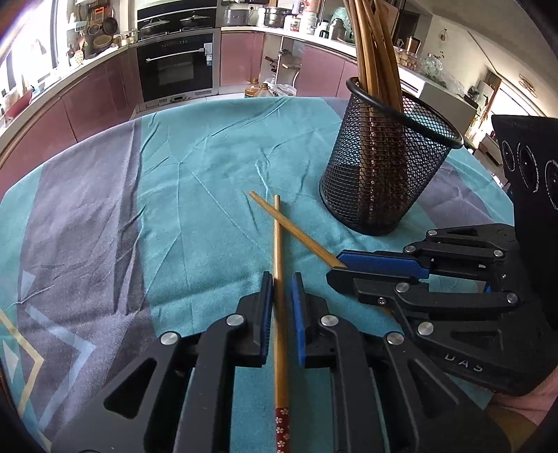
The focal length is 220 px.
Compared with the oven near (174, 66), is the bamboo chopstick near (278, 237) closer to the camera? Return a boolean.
True

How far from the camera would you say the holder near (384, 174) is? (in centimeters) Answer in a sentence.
The distance from the camera to the holder near (384, 174) is 12.0 cm.

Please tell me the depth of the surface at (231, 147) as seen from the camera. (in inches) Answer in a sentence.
The range from the camera to the surface at (231, 147) is 7.7 in.

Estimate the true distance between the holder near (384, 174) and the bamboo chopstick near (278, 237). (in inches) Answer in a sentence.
The real-world distance between the holder near (384, 174) and the bamboo chopstick near (278, 237) is approximately 3.1 in.

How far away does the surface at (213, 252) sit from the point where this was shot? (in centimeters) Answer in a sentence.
In camera coordinates, the surface at (213, 252) has a depth of 13.2 cm.

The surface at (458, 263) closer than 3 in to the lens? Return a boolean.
False

